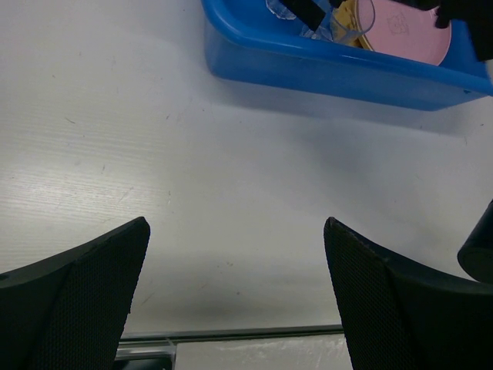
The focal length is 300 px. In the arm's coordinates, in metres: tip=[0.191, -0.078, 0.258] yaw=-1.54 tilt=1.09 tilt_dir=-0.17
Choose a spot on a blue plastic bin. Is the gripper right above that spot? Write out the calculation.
Blue plastic bin: pixel (252, 46)
Where the gripper would land: (171, 232)
Gap right in the picture ≈ 0.054 m
Gap up in the picture ≈ 0.184 m
Picture right, in the arm's axes = (cos(yaw), sin(yaw)) = (cos(-1.54), sin(-1.54)) = (0.031, -1.000)
Picture up, in the arm's axes = (-sin(yaw), cos(yaw)) = (1.000, 0.031)
Move = gap right * picture right + gap up * picture up = 0.054 * (0.031, -1.000) + 0.184 * (1.000, 0.031) = (0.186, -0.048) m
Target = tip + move = (0.191, -0.078) + (0.186, -0.048) = (0.377, -0.126) m
Distance to move = sqrt(0.186^2 + (-0.048)^2) = 0.192 m
Lined up (within 0.02 m)? 0.192 >= 0.02, so no
